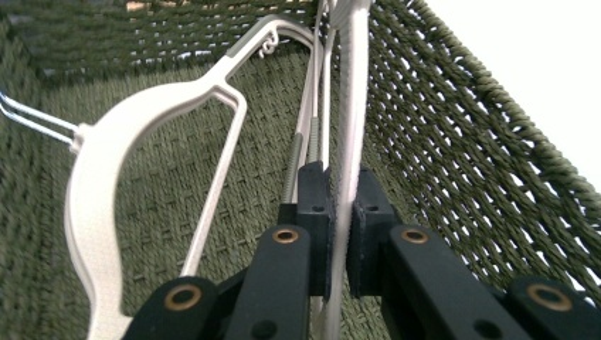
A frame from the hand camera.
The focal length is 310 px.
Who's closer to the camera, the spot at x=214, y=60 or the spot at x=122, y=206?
The spot at x=122, y=206.
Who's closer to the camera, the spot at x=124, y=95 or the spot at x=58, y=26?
The spot at x=58, y=26.
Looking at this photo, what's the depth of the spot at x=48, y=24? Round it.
Approx. 0.22 metres.
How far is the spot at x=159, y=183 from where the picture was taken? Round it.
Approx. 0.23 metres.
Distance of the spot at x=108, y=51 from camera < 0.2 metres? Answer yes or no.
No.
